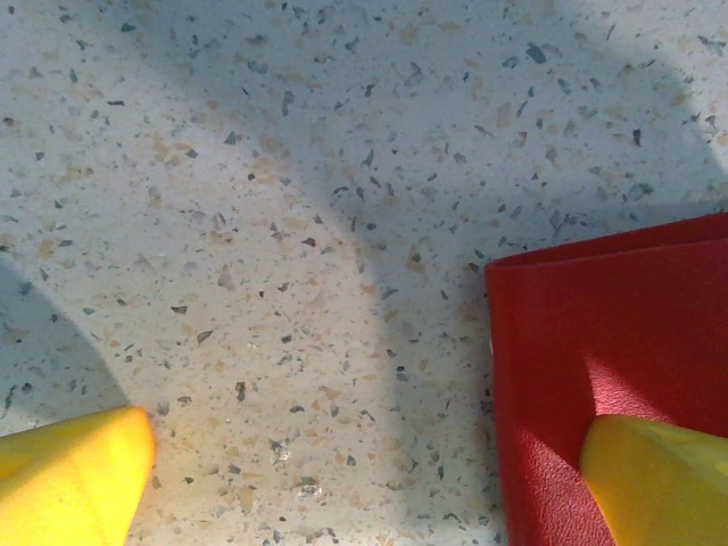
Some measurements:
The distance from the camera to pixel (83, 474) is 7.3 centimetres.
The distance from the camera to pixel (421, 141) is 9.5 centimetres.
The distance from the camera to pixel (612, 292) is 8.8 centimetres.
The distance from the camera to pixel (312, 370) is 9.7 centimetres.
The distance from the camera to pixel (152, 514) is 9.7 centimetres.
